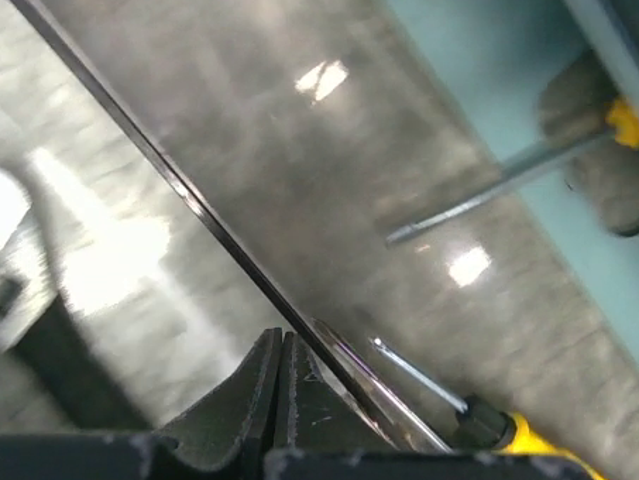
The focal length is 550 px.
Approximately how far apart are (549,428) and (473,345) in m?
0.05

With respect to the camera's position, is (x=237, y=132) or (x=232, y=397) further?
(x=237, y=132)

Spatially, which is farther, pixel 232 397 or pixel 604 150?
pixel 604 150

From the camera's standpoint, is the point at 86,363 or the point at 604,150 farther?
the point at 604,150

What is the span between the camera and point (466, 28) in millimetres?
197

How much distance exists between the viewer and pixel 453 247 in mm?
207

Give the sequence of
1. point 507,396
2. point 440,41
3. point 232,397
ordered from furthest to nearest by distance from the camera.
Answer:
point 507,396
point 440,41
point 232,397

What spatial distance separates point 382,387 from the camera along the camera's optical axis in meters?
0.20

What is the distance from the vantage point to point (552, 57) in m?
0.20

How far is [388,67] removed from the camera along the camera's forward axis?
0.20 meters

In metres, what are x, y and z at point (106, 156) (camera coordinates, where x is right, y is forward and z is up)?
(-0.070, 0.181, 0.027)

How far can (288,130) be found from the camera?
0.630 feet

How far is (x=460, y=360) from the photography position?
0.693 ft

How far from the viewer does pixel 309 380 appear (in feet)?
0.34

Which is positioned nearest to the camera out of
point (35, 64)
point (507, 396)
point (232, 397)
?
point (232, 397)

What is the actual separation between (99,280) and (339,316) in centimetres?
8.4

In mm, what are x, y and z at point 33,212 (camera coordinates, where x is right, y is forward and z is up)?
(-93, 177, 9)

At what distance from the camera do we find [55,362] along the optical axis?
179 mm

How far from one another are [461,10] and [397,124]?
4.4 centimetres

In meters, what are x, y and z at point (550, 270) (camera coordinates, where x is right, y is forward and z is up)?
(0.090, 0.216, -0.012)

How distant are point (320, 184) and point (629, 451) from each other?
6.87 inches

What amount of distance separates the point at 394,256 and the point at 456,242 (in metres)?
0.03

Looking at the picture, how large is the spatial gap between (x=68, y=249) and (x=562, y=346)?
18.9 cm
